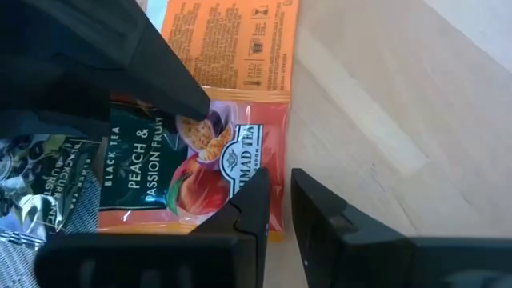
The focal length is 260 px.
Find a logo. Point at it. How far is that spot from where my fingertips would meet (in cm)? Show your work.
Where the fingertips would meet: at (280, 188), depth ≈ 10.9 cm
Logo: at (241, 155), depth ≈ 10.7 cm
Ahead = object depth − fingertip depth = 10.7 − 10.9 = -0.2 cm
Right of the fingertips ≈ -1.6 cm
Down from the fingertips ≈ -1.4 cm
Distance = √(ahead² + right² + down²) = √((-0.2)² + (-1.6)² + (-1.4)²) = 2.1 cm
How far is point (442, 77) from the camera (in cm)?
10.4
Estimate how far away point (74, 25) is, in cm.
6.9
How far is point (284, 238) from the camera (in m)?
0.104
